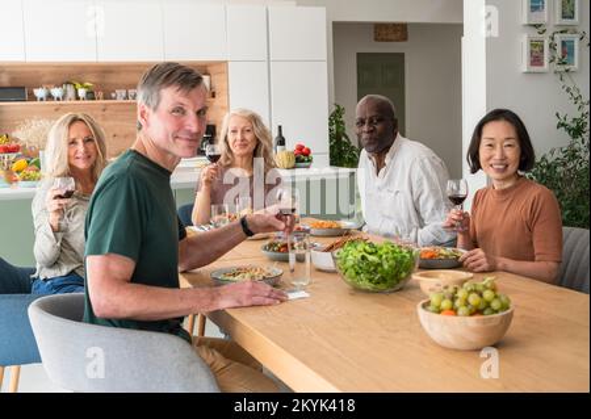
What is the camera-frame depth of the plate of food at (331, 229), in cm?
290.6
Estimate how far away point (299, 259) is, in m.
2.03
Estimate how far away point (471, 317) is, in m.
1.38
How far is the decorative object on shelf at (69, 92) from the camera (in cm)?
673.4
